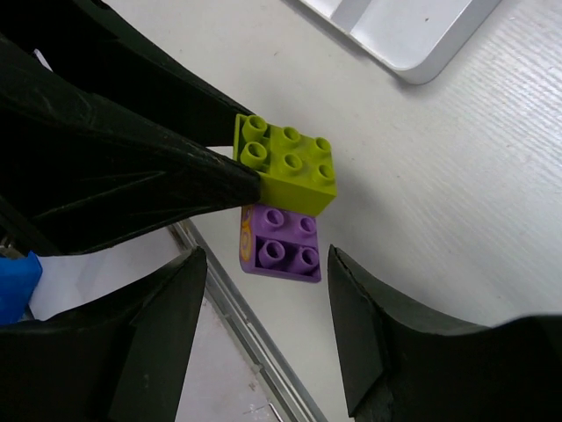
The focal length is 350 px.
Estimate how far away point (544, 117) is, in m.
0.20
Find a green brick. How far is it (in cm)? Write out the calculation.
Location: (293, 164)
Edge pixels: (233, 150), (336, 185)
Span in pixels = sqrt((336 - 233)**2 + (185 - 150)**2) = 109 px
Actual span ~ 4.6 cm
Depth = focal length * actual span / span in pixels = 350 * 4.6 / 109 = 14.8 cm
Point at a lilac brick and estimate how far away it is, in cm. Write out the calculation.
Location: (277, 237)
Edge pixels: (240, 236), (317, 247)
Span in pixels = sqrt((317 - 240)**2 + (247 - 236)**2) = 78 px
Actual span ~ 3.4 cm
Depth = focal length * actual span / span in pixels = 350 * 3.4 / 78 = 15.3 cm
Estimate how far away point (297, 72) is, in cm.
30.7
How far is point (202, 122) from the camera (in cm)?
15.7
